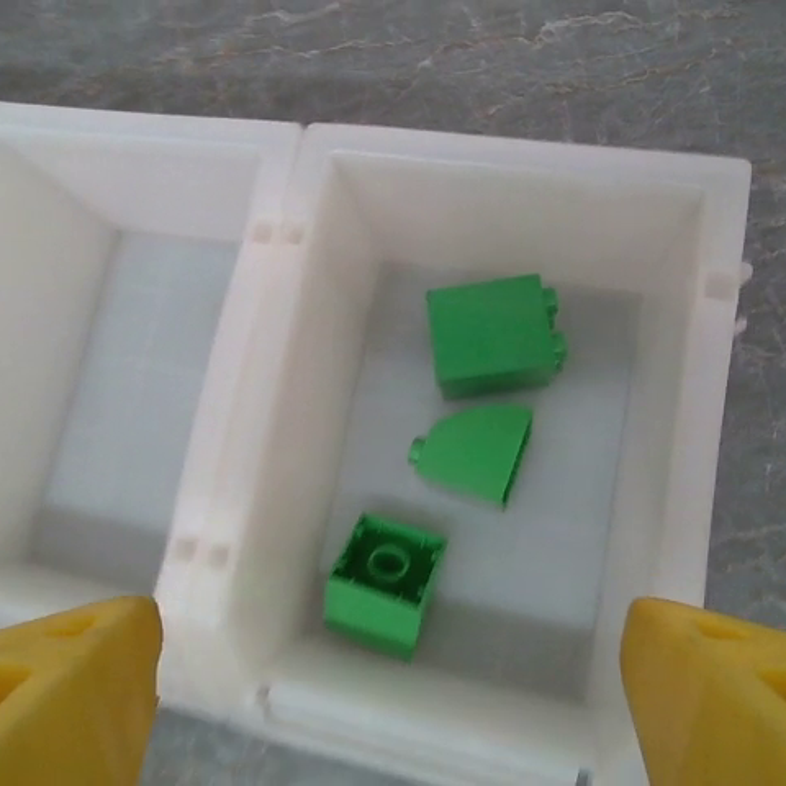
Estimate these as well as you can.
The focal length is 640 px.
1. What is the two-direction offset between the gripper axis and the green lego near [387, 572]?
Left 0.2 centimeters, down 7.2 centimeters.
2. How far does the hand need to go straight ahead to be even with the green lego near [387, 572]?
Approx. 9.2 centimeters.
